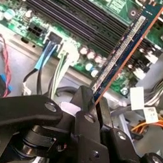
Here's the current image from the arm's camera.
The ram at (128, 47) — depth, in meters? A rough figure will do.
0.13
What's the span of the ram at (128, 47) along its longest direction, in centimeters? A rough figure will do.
6
